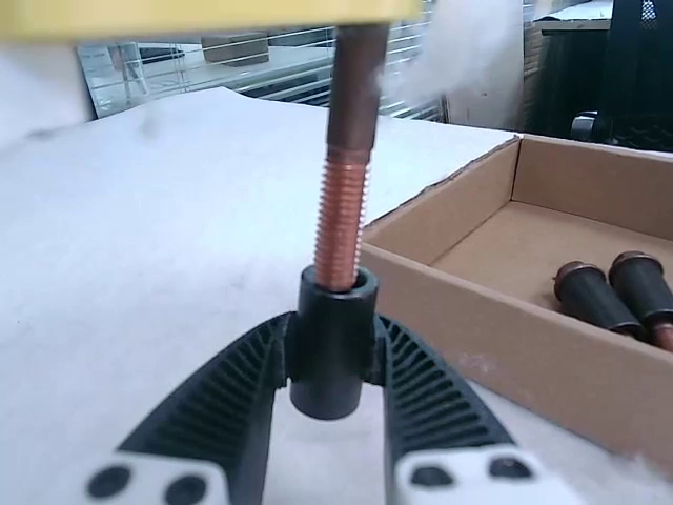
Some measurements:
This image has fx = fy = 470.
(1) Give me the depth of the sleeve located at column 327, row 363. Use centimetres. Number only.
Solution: 11.0
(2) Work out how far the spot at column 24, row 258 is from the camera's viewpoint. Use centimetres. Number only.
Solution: 29.6
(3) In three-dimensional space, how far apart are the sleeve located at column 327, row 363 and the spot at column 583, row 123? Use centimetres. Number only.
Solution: 71.1
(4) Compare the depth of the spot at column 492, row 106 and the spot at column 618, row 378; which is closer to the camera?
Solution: spot at column 618, row 378
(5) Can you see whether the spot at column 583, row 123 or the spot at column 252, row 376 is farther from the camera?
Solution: spot at column 583, row 123
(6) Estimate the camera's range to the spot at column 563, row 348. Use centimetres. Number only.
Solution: 14.5
